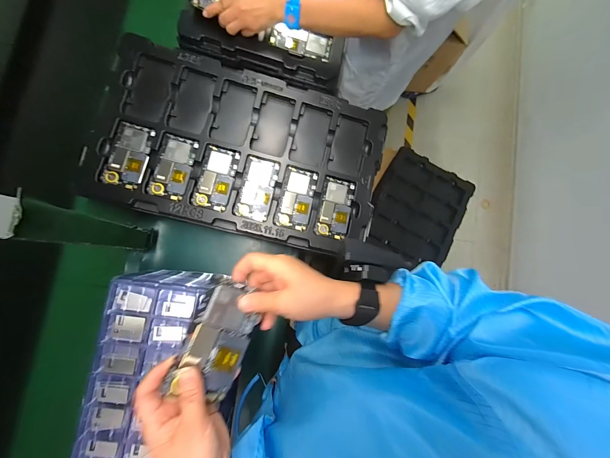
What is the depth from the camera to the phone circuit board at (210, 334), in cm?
27.9
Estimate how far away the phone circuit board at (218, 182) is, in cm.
51.5
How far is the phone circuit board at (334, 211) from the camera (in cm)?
54.3
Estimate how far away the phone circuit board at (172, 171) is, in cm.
49.9
